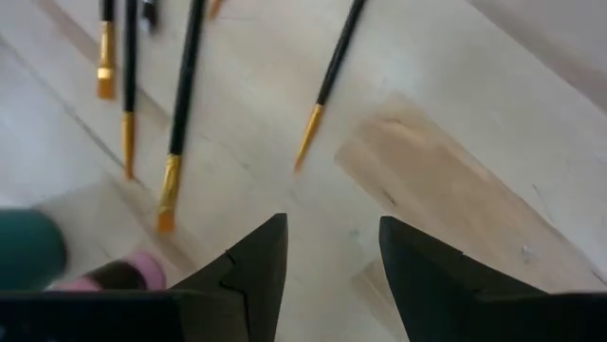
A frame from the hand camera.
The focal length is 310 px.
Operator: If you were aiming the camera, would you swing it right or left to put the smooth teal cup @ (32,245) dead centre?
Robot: left
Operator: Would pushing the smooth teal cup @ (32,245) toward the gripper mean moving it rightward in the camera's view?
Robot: yes
